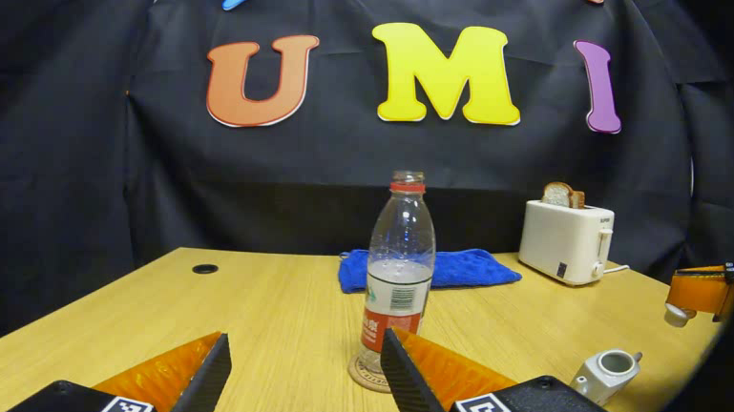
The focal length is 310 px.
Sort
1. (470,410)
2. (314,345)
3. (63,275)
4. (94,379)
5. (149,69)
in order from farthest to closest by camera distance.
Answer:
(149,69) > (63,275) > (314,345) > (94,379) > (470,410)

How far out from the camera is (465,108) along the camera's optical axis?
0.654 m

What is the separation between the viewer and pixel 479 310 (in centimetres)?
38.7

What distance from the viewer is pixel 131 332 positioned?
0.786 ft

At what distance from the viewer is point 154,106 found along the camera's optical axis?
24.31 inches

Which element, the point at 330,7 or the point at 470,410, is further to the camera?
the point at 330,7

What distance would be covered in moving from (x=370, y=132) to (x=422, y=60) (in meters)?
0.242

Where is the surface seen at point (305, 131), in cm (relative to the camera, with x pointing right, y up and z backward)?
(-12.8, 18.6, -63.6)

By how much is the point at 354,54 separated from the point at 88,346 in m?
0.775

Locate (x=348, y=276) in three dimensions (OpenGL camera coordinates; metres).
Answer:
(-0.028, -0.133, -0.499)

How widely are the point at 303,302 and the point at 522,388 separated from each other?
1.220 feet

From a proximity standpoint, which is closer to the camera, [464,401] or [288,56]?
[464,401]

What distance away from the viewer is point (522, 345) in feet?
0.933

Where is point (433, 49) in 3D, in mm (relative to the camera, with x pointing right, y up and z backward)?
(178, 424, -637)

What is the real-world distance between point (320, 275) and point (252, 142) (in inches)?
14.33

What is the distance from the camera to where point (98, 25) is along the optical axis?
44.4 centimetres

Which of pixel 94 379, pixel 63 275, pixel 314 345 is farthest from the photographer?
pixel 63 275

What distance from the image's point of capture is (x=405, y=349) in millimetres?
123

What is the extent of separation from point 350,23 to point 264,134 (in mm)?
389

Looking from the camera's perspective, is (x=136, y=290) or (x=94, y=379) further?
(x=136, y=290)

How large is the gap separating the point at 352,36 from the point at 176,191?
621 mm

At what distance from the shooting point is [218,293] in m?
0.406

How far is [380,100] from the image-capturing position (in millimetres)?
641
